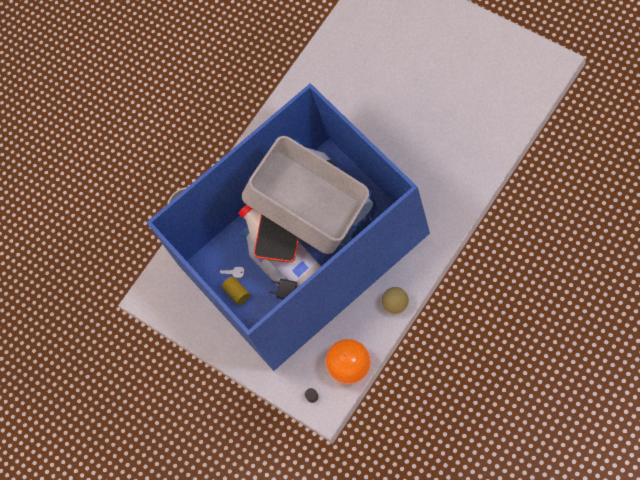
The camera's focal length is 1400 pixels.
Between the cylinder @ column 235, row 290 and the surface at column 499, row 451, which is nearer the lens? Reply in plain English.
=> Comparing the surface at column 499, row 451 with the cylinder @ column 235, row 290, the nearer to the camera is the cylinder @ column 235, row 290.
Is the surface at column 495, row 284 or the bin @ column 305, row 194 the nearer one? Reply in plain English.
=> The surface at column 495, row 284 and the bin @ column 305, row 194 differ in depth, and the closer of them is the bin @ column 305, row 194.
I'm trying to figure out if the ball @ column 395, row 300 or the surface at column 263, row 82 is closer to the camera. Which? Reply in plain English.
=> Between the ball @ column 395, row 300 and the surface at column 263, row 82, the one closer to the camera is the ball @ column 395, row 300.
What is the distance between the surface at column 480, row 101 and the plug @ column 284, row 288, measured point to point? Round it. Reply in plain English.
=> Measured point to point, the surface at column 480, row 101 and the plug @ column 284, row 288 are 2 feet apart.
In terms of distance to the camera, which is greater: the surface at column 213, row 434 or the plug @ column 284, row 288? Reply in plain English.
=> In terms of distance to the camera, between the surface at column 213, row 434 and the plug @ column 284, row 288 the larger belongs to the surface at column 213, row 434.
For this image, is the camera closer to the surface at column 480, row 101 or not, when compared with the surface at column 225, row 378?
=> yes
